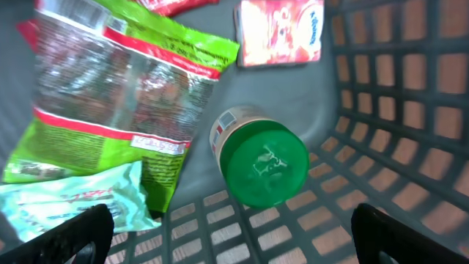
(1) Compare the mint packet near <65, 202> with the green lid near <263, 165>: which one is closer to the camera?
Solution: Going with the green lid.
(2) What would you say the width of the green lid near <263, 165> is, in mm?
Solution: The green lid near <263, 165>: about 63 millimeters.
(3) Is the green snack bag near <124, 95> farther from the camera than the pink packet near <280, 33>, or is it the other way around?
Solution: That would be the pink packet.
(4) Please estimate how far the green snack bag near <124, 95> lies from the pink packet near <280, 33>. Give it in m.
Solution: Around 0.139 meters.
